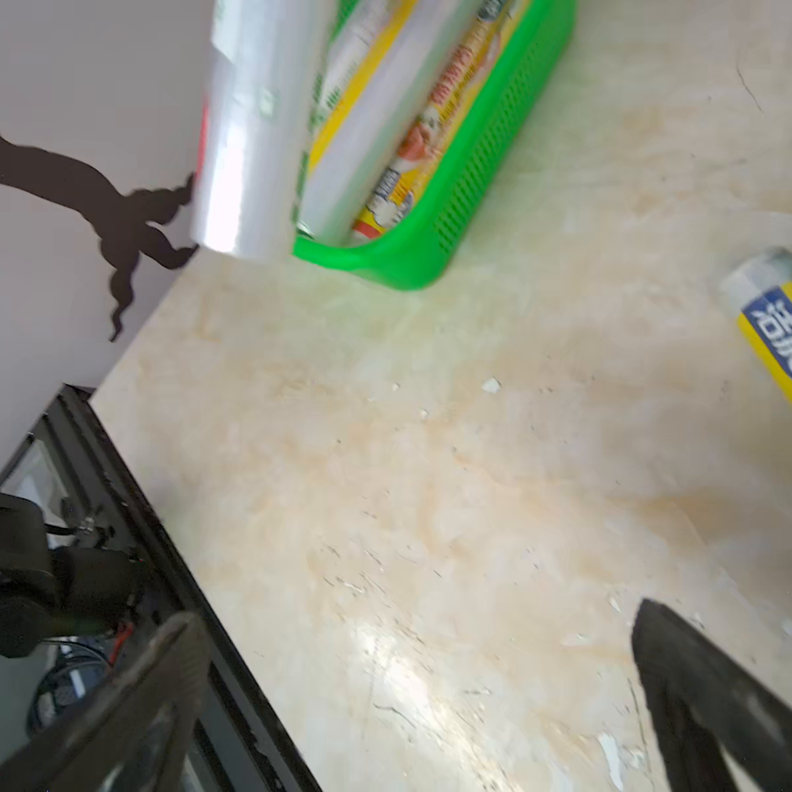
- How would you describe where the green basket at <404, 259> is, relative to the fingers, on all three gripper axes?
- left: 0.012 metres; up: 0.017 metres; forward: 0.262 metres
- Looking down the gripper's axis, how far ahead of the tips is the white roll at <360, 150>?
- 0.332 metres
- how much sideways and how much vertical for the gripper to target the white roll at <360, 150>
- left: 0.049 metres; up: 0.083 metres
